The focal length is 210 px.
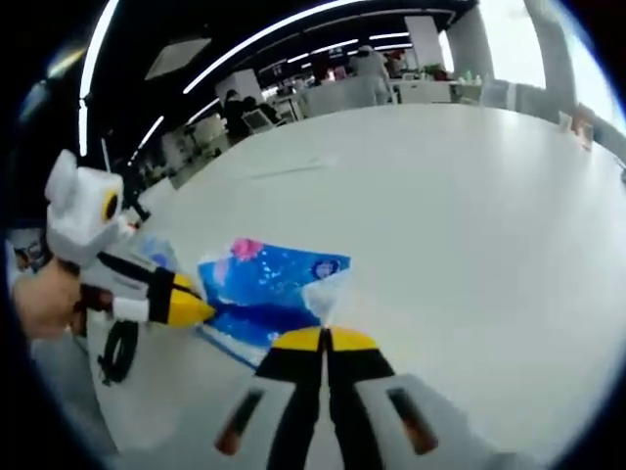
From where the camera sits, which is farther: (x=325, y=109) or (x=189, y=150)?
(x=189, y=150)

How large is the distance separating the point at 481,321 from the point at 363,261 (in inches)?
4.18

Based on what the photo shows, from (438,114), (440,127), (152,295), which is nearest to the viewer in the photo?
(152,295)

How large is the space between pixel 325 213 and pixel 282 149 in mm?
383

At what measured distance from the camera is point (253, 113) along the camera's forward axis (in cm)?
231.2

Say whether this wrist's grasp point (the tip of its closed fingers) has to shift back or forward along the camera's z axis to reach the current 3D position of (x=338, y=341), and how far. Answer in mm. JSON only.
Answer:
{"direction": "back", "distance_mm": 32}

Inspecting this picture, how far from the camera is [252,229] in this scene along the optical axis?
256mm

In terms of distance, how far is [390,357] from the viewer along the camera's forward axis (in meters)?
0.105

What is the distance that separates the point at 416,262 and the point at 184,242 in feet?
1.163

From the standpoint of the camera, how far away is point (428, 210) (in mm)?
187

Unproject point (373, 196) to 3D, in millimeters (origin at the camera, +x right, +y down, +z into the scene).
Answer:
(60, -49, 231)

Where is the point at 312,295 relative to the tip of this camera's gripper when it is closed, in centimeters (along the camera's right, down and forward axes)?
(-1.8, -1.5, 1.2)

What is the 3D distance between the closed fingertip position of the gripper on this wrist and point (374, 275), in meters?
0.047

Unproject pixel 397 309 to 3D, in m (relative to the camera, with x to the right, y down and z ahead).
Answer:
(0.051, 0.049, 0.127)

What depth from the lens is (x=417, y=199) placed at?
20.4cm

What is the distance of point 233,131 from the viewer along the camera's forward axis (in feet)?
10.020

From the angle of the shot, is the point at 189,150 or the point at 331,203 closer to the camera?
the point at 331,203

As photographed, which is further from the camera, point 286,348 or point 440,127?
point 440,127

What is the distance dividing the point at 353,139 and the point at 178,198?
60.9 cm

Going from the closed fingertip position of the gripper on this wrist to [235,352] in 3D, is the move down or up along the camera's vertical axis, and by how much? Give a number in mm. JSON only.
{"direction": "down", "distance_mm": 35}

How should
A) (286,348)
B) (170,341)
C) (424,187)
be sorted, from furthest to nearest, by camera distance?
(424,187) → (170,341) → (286,348)

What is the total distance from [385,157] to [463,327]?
0.276 meters

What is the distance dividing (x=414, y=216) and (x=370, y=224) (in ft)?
0.148

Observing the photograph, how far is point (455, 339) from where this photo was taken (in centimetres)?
9.7

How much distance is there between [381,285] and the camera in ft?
0.477

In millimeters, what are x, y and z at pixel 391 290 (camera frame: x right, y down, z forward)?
(50, 38, 139)

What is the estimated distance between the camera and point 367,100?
0.936 m
